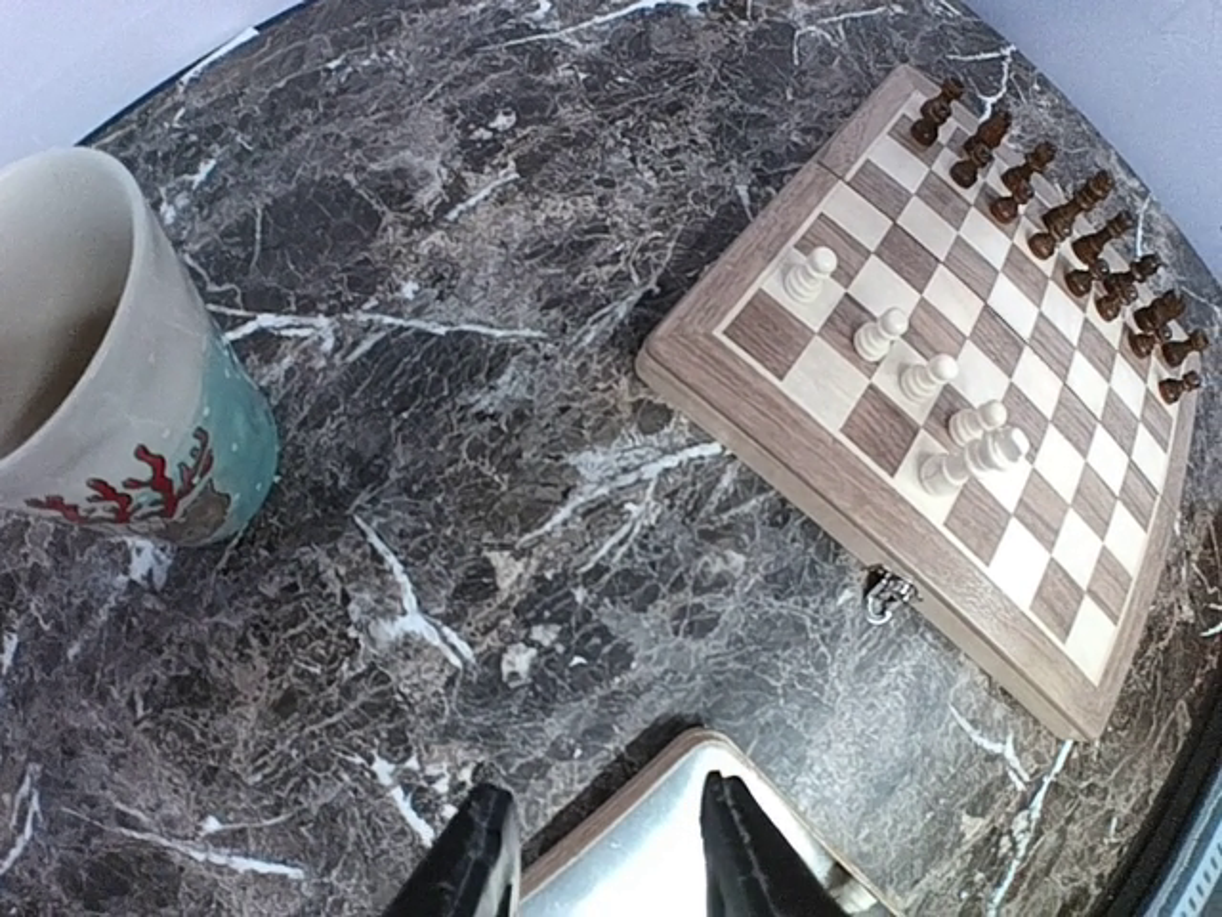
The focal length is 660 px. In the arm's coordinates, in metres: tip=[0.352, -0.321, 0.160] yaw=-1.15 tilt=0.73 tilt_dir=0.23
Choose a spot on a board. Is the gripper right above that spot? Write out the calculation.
Board: at (1033, 564)
Going straight down, the gripper lands at: (541, 718)
Error right in the picture ≈ 0.217 m
Error up in the picture ≈ 0.050 m
Picture right, in the arm's axes = (cos(yaw), sin(yaw)) = (cos(-1.15), sin(-1.15)) = (0.408, -0.913)
Picture up, in the arm's axes = (-sin(yaw), cos(yaw)) = (0.913, 0.408)
Move = error right * picture right + error up * picture up = 0.217 * (0.408, -0.913) + 0.050 * (0.913, 0.408) = (0.134, -0.178) m
Target = tip + move = (0.352, -0.321) + (0.134, -0.178) = (0.486, -0.499) m
Distance to move = sqrt(0.134^2 + (-0.178)^2) = 0.223 m
Lined up (within 0.02 m)? 0.223 >= 0.02, so no
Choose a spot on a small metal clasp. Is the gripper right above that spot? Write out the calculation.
Small metal clasp: at (892, 591)
Going straight down, the gripper lands at: (541, 718)
Error right in the picture ≈ 0.144 m
Error up in the picture ≈ 0.044 m
Picture right, in the arm's axes = (cos(yaw), sin(yaw)) = (cos(-1.15), sin(-1.15)) = (0.408, -0.913)
Picture up, in the arm's axes = (-sin(yaw), cos(yaw)) = (0.913, 0.408)
Move = error right * picture right + error up * picture up = 0.144 * (0.408, -0.913) + 0.044 * (0.913, 0.408) = (0.099, -0.114) m
Target = tip + move = (0.352, -0.321) + (0.099, -0.114) = (0.451, -0.435) m
Distance to move = sqrt(0.099^2 + (-0.114)^2) = 0.151 m
Lined up (within 0.02 m)? 0.151 >= 0.02, so no
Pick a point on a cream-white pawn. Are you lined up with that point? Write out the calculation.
Cream-white pawn: at (875, 335)
Going straight down, the gripper lands at: (541, 718)
Error right in the picture ≈ 0.132 m
Error up in the picture ≈ 0.145 m
Picture right, in the arm's axes = (cos(yaw), sin(yaw)) = (cos(-1.15), sin(-1.15)) = (0.408, -0.913)
Picture up, in the arm's axes = (-sin(yaw), cos(yaw)) = (0.913, 0.408)
Move = error right * picture right + error up * picture up = 0.132 * (0.408, -0.913) + 0.145 * (0.913, 0.408) = (0.186, -0.061) m
Target = tip + move = (0.352, -0.321) + (0.186, -0.061) = (0.538, -0.382) m
Distance to move = sqrt(0.186^2 + (-0.061)^2) = 0.196 m
Lined up (within 0.02 m)? 0.196 >= 0.02, so no
